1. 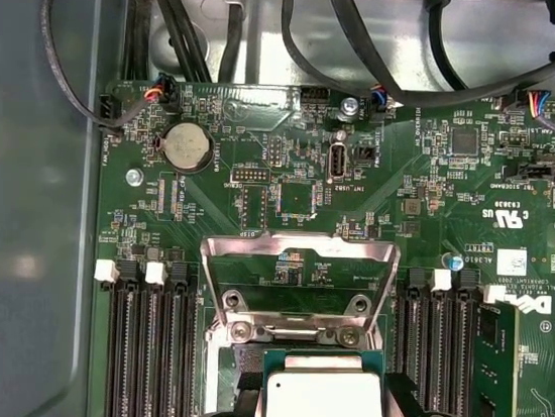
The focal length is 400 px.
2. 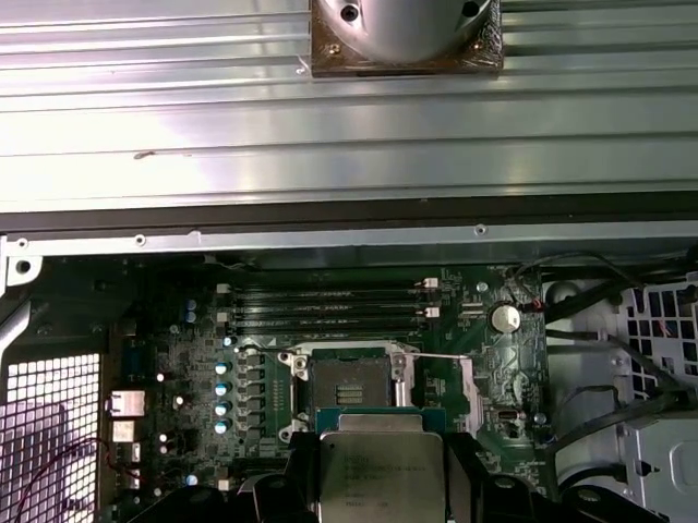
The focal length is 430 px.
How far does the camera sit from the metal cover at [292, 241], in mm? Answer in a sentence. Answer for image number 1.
Its depth is about 175 mm.
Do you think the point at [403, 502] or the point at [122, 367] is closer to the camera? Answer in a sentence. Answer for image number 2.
The point at [403, 502] sits closer.
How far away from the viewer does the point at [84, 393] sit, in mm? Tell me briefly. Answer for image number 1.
175 mm or so.
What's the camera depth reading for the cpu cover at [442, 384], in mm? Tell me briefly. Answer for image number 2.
309 mm from the camera.
